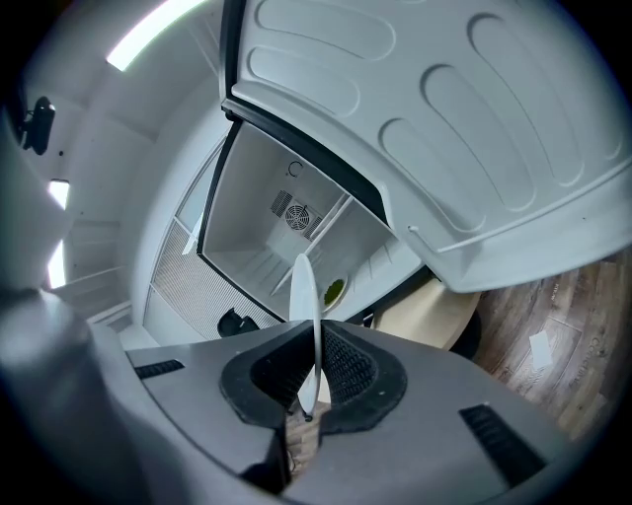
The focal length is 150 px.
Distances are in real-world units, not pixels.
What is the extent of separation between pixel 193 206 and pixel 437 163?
200.5 centimetres

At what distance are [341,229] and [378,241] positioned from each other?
0.119 meters

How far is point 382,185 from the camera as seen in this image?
0.143m

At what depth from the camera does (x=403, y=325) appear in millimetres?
241

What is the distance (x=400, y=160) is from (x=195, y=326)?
249.0 centimetres

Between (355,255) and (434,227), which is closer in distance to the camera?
(434,227)

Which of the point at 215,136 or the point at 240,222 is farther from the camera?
the point at 215,136

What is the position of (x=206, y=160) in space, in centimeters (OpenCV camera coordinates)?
(-122.2, -98.0, 128.1)

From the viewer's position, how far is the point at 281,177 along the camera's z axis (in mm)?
434

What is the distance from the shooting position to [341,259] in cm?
50.0

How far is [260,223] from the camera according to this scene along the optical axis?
20.65 inches

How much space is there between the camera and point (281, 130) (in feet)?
0.500

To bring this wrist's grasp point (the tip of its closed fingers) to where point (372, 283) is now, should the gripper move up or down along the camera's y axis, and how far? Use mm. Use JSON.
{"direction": "down", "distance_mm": 30}

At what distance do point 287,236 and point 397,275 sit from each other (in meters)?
0.377

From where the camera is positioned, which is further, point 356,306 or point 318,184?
point 318,184

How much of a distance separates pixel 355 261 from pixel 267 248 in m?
0.331

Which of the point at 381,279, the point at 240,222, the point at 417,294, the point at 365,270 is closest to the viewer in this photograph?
the point at 417,294

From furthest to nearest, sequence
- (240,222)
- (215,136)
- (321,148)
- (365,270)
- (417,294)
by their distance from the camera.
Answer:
(215,136) > (240,222) > (365,270) > (417,294) > (321,148)

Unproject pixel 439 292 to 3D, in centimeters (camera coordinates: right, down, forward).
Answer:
(21.9, 7.9, 21.6)

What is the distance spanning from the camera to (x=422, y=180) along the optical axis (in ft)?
0.415

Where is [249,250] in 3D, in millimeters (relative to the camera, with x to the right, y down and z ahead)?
(-238, 5, 496)

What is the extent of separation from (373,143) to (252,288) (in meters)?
0.434

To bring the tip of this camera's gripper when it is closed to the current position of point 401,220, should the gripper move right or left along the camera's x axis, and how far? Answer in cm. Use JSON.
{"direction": "right", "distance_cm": 8.4}

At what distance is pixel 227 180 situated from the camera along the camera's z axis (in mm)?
273

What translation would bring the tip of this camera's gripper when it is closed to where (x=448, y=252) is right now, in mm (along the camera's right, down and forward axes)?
(139, -50, 15)

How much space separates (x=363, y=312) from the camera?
320mm

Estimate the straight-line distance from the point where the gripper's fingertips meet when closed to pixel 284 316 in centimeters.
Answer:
34.2
